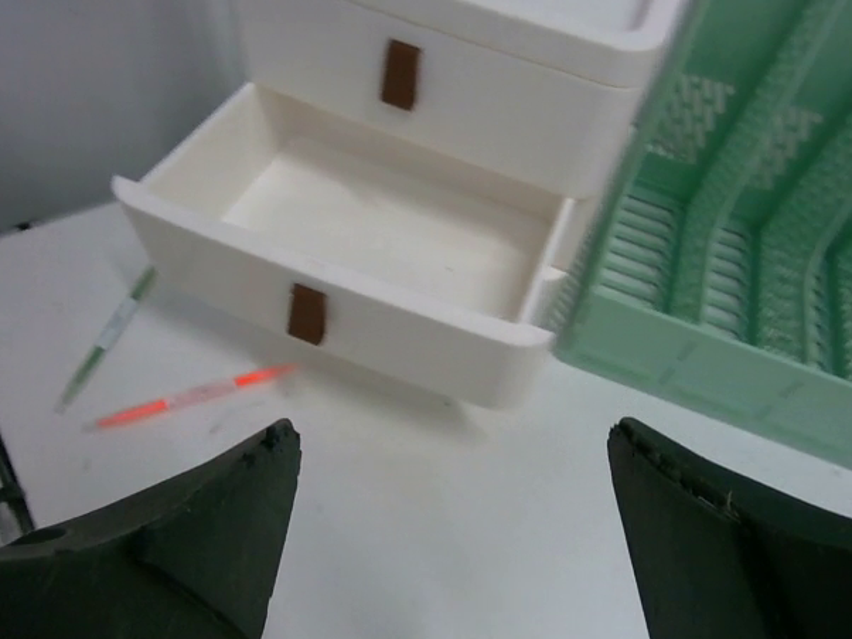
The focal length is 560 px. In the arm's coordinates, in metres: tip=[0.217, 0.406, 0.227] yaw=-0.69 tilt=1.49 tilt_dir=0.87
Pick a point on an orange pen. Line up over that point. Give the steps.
Orange pen: at (213, 390)
Going straight down, the gripper lands at: (410, 615)
Offset right in the picture ≈ -0.152 m
Offset up in the picture ≈ 0.150 m
Picture right, in the arm's axes = (cos(yaw), sin(yaw)) = (cos(-0.69), sin(-0.69)) = (0.771, -0.637)
Picture up, in the arm's axes = (-sin(yaw), cos(yaw)) = (0.637, 0.771)
Move = offset right × picture right + offset up × picture up = -0.152 × (0.771, -0.637) + 0.150 × (0.637, 0.771) = (-0.022, 0.212) m
Target = tip + move = (0.217, 0.406) + (-0.022, 0.212) = (0.195, 0.618) m
Length of the move = √((-0.022)² + 0.212²) = 0.213 m
Lined up to begin with (within 0.02 m)? 0.213 ≥ 0.02, so no
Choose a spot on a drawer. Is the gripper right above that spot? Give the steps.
Drawer: at (419, 251)
Going straight down, the gripper lands at: (410, 615)
Offset right in the picture ≈ -0.006 m
Offset up in the picture ≈ 0.229 m
Picture right, in the arm's axes = (cos(yaw), sin(yaw)) = (cos(-0.69), sin(-0.69)) = (0.771, -0.637)
Picture up, in the arm's axes = (-sin(yaw), cos(yaw)) = (0.637, 0.771)
Move = offset right × picture right + offset up × picture up = -0.006 × (0.771, -0.637) + 0.229 × (0.637, 0.771) = (0.141, 0.180) m
Target = tip + move = (0.217, 0.406) + (0.141, 0.180) = (0.358, 0.586) m
Length of the move = √(0.141² + 0.180²) = 0.229 m
Lined up (within 0.02 m)? 0.229 ≥ 0.02, so no
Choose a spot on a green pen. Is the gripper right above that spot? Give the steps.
Green pen: at (128, 308)
Going straight down, the gripper lands at: (410, 615)
Offset right in the picture ≈ -0.233 m
Offset up in the picture ≈ 0.218 m
Picture right, in the arm's axes = (cos(yaw), sin(yaw)) = (cos(-0.69), sin(-0.69)) = (0.771, -0.637)
Picture up, in the arm's axes = (-sin(yaw), cos(yaw)) = (0.637, 0.771)
Move = offset right × picture right + offset up × picture up = -0.233 × (0.771, -0.637) + 0.218 × (0.637, 0.771) = (-0.041, 0.316) m
Target = tip + move = (0.217, 0.406) + (-0.041, 0.316) = (0.176, 0.722) m
Length of the move = √((-0.041)² + 0.316²) = 0.319 m
Lined up (within 0.02 m)? 0.319 ≥ 0.02, so no
